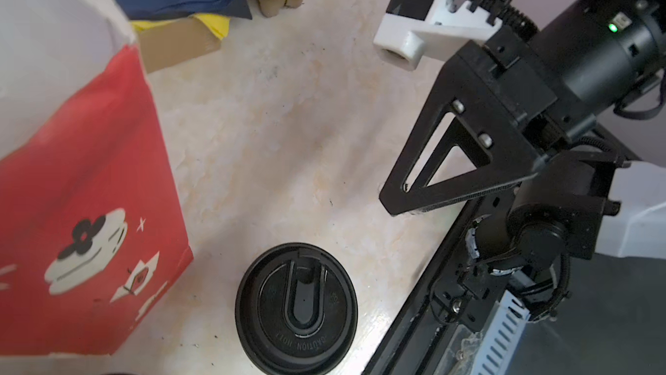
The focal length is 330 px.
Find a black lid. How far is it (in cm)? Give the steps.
Pixel: (295, 302)
Opposite edges: (235, 312), (357, 312)
Span in pixels = 357 - 235 = 122 px
True span ≈ 8.5 cm
Depth = focal length × true span / span in pixels = 330 × 8.5 / 122 = 23.0 cm
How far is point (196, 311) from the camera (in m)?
0.324
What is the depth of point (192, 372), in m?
0.308
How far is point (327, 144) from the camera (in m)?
0.414
